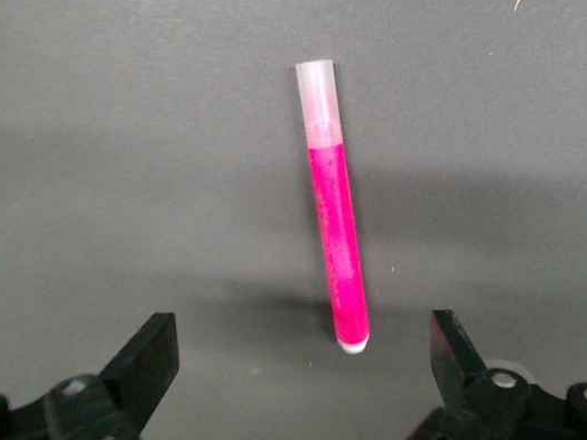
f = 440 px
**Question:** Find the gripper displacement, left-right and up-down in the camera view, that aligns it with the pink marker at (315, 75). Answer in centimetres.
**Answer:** right: 0.3 / up: 10.2

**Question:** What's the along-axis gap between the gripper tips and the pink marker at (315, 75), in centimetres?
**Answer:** 2.5

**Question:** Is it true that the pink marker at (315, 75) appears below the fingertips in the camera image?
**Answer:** no

